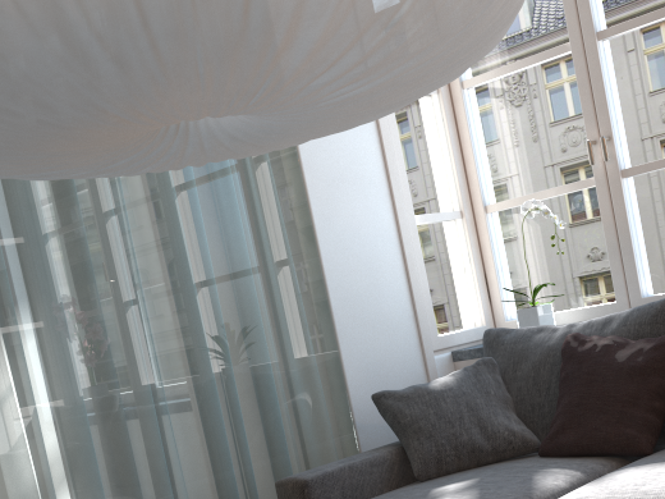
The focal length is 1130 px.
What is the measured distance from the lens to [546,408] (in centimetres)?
384

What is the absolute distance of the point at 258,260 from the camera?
4078 millimetres

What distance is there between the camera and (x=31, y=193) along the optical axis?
3531 millimetres

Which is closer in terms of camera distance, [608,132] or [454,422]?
[454,422]

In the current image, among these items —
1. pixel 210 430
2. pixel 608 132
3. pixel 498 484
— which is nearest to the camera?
pixel 498 484

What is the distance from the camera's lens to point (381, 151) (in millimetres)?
4621

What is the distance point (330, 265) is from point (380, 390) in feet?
1.70

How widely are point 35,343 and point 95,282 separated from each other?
29 centimetres

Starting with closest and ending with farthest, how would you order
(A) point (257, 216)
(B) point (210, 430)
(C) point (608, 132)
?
(B) point (210, 430)
(A) point (257, 216)
(C) point (608, 132)

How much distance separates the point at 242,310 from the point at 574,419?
47.5 inches

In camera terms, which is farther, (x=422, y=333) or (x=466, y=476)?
(x=422, y=333)

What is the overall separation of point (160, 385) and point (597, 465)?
1.42 m

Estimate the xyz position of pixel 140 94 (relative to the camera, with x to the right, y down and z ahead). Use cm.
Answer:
(-33, -26, 206)

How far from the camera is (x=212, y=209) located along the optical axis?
398 centimetres

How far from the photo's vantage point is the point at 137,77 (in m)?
2.00

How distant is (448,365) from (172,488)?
1.46 metres

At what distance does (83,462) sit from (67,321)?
0.43m

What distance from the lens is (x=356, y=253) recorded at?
442cm

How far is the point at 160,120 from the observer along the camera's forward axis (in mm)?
2235

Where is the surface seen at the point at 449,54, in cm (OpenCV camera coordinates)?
(24, -39, 233)

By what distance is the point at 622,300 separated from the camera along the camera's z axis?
14.6ft

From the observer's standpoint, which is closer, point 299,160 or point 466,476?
point 466,476

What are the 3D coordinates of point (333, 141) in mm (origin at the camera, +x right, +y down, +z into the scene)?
(8, -404, 4443)
